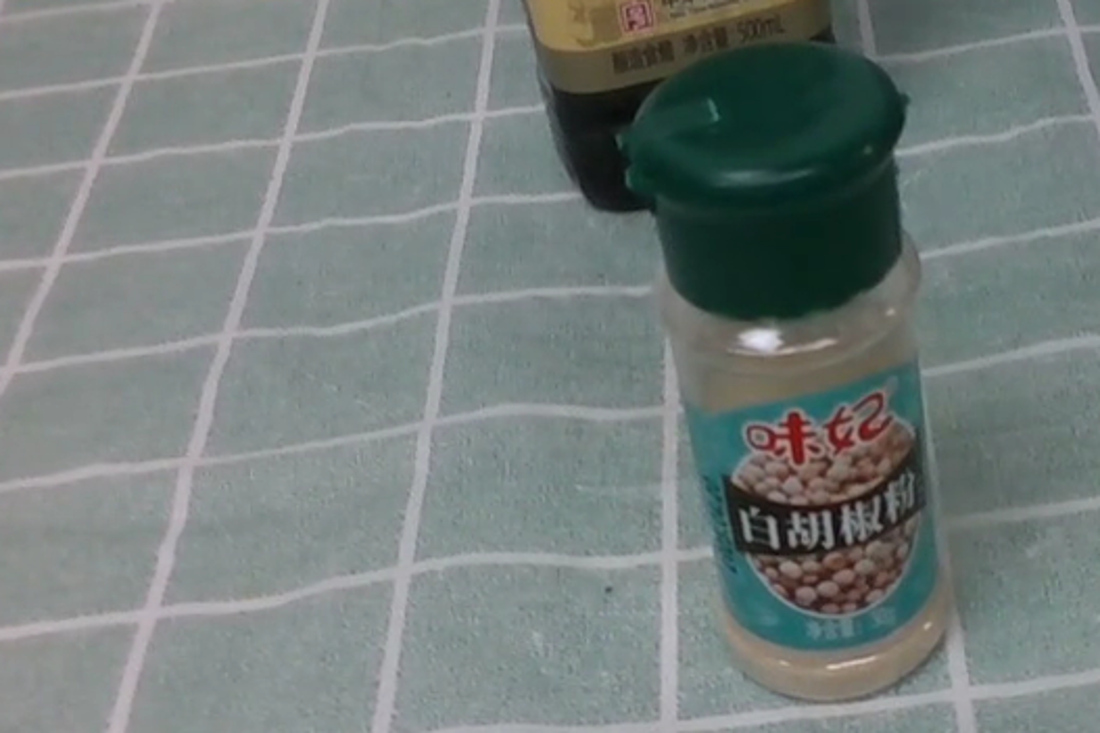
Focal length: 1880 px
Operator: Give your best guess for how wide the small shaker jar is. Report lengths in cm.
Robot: 3.5
